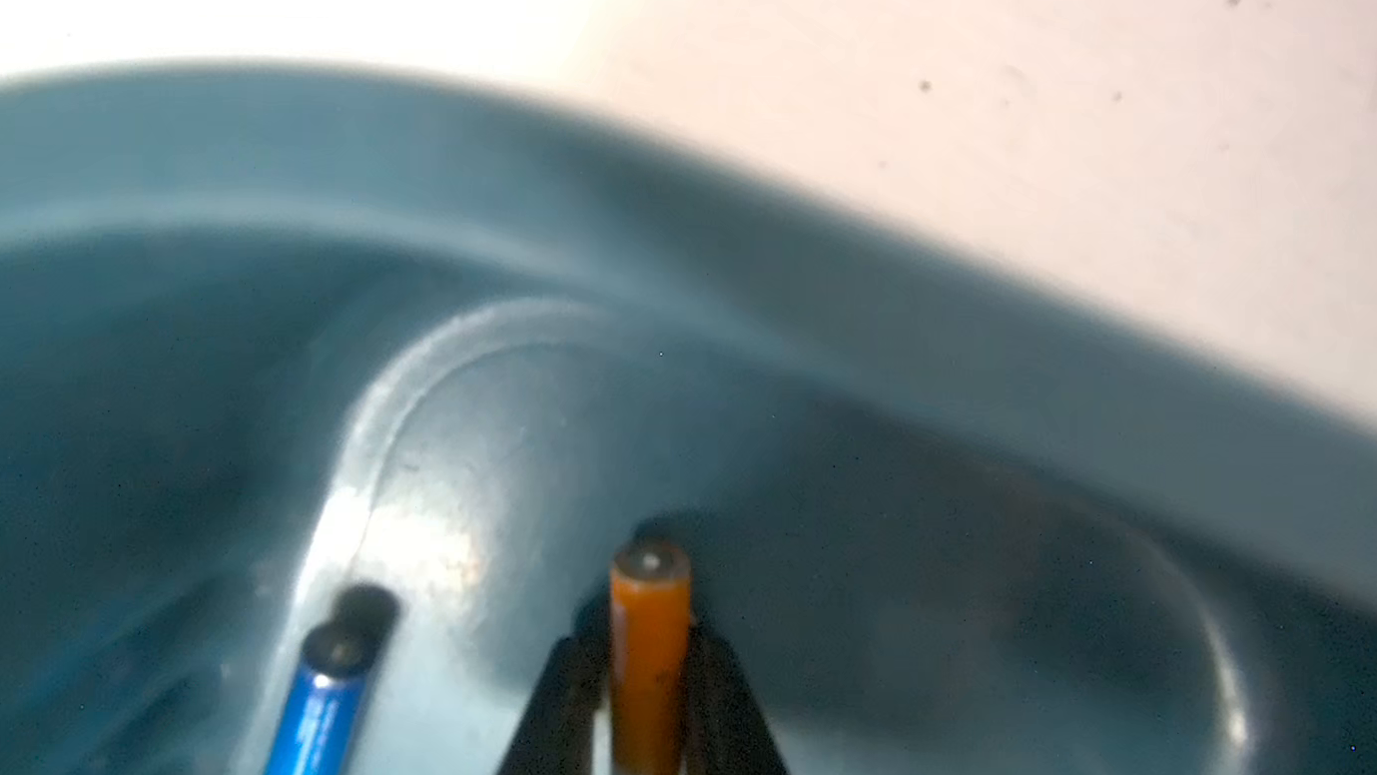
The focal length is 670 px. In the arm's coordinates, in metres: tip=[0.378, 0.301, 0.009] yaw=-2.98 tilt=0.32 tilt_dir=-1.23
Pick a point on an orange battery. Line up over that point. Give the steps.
Orange battery: pixel (648, 724)
Going straight down, the gripper lands at: (626, 679)
Error right in the image ≈ 0.004 m
Error up in the image ≈ 0.000 m
Image right, in the arm's axes = (cos(yaw), sin(yaw)) = (cos(-2.98), sin(-2.98)) = (-0.987, -0.161)
Image up, in the arm's axes = (-sin(yaw), cos(yaw)) = (0.161, -0.987)
Move = error right * image right + error up * image up = 0.004 * (-0.987, -0.161) + 0.000 * (0.161, -0.987) = (-0.004, -0.001) m
New position = tip + move = (0.378, 0.301) + (-0.004, -0.001) = (0.374, 0.300) m
Length of the move = sqrt((-0.004)^2 + (-0.001)^2) = 0.004 m
Lined up before the move (within 0.02 m)? 0.004 < 0.02, so yes
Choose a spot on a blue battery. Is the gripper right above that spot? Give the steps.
Blue battery: pixel (306, 757)
Going straight down, the gripper lands at: (626, 679)
Error right in the image ≈ -0.043 m
Error up in the image ≈ -0.007 m
Image right, in the arm's axes = (cos(yaw), sin(yaw)) = (cos(-2.98), sin(-2.98)) = (-0.987, -0.161)
Image up, in the arm's axes = (-sin(yaw), cos(yaw)) = (0.161, -0.987)
Move = error right * image right + error up * image up = -0.043 * (-0.987, -0.161) + (-0.007) * (0.161, -0.987) = (0.041, 0.014) m
New position = tip + move = (0.378, 0.301) + (0.041, 0.014) = (0.419, 0.315) m
Length of the move = sqrt(0.041^2 + 0.014^2) = 0.043 m
Lined up (within 0.02 m)? 0.043 >= 0.02, so no
